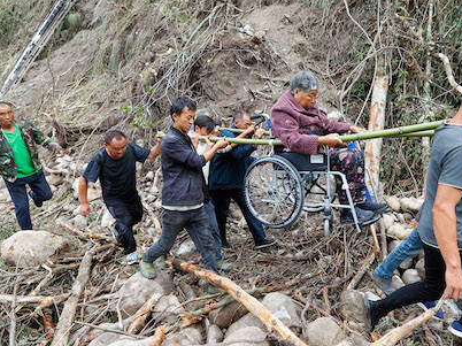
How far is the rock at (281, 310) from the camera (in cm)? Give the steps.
Edges: (268, 293), (301, 326)
True size ~ 35.8 cm
Size in the image = sqrt((301 - 268)**2 + (326 - 293)**2) = 47 px
Focal length ~ 370 px
Distance from the camera = focal length * true size / size in the image = 370 * 35.8 / 47 = 281.8 cm
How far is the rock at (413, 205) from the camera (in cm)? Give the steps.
Edges: (399, 200), (422, 204)
True size ~ 24.5 cm
Size in the image = sqrt((422 - 399)**2 + (204 - 200)**2) = 23 px
Distance from the camera = focal length * true size / size in the image = 370 * 24.5 / 23 = 394.1 cm
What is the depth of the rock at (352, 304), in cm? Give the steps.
Edges: (355, 289), (355, 322)
True size ~ 26.3 cm
Size in the image = 322 - 289 = 33 px
Distance from the camera = focal length * true size / size in the image = 370 * 26.3 / 33 = 294.9 cm
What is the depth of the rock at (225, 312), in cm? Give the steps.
Edges: (212, 323), (240, 303)
True size ~ 28.9 cm
Size in the image = sqrt((240 - 212)**2 + (323 - 303)**2) = 34 px
Distance from the camera = focal length * true size / size in the image = 370 * 28.9 / 34 = 314.5 cm
